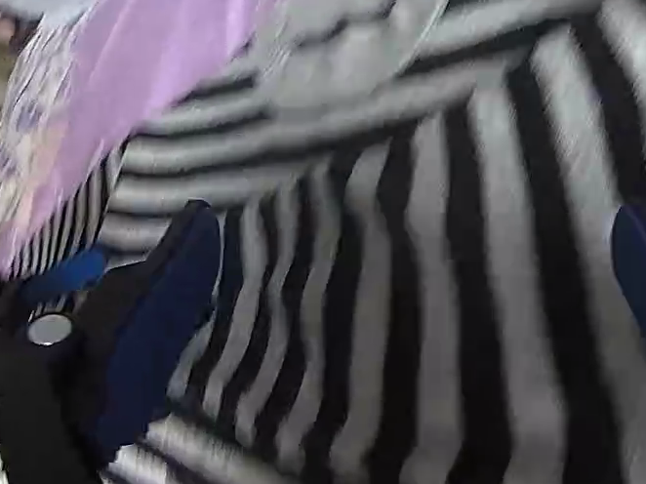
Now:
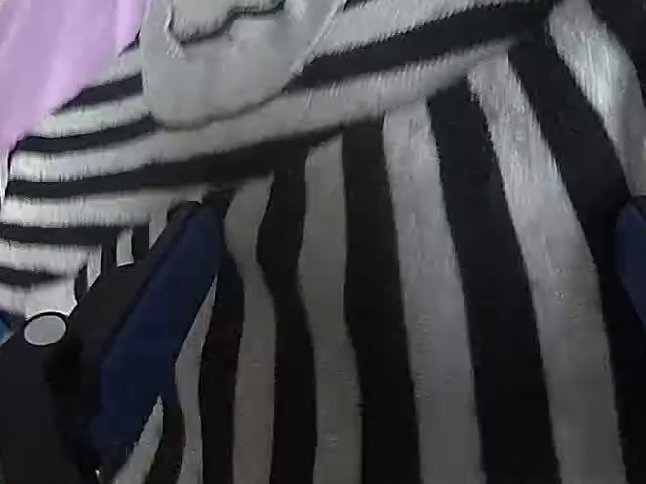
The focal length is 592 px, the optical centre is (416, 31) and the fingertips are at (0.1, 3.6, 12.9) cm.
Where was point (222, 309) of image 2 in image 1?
[338, 255]
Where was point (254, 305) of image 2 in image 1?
[371, 251]
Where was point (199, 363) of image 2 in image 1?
[323, 296]
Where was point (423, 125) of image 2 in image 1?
[501, 103]
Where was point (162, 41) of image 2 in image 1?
[277, 45]
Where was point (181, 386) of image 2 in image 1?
[298, 320]
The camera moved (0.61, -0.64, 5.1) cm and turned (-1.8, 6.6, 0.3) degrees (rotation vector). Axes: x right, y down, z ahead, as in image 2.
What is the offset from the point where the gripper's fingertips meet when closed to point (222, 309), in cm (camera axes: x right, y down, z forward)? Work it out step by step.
Match in image 1: (338, 255)
Lens distortion: too large to triangulate
Depth ≈ 16.0 cm
Right of the camera ≈ -5.9 cm
Down from the camera ≈ 8.5 cm
From the fingertips = (right, down, depth) - fingertips = (-5.9, 8.5, 16.0) - (0.1, 3.6, 12.9) = (-6.0, 4.9, 3.1) cm
If I closed now, would that point be between the fingertips? no
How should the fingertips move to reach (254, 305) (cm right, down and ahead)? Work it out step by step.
Match in image 1: (371, 251)
Lens distortion: too large to triangulate
Depth ≈ 15.4 cm
Right of the camera ≈ -4.7 cm
Down from the camera ≈ 8.0 cm
From the fingertips = (right, down, depth) - fingertips = (-4.7, 8.0, 15.4) - (0.1, 3.6, 12.9) = (-4.8, 4.4, 2.5) cm
If I closed now, would that point be between the fingertips? no
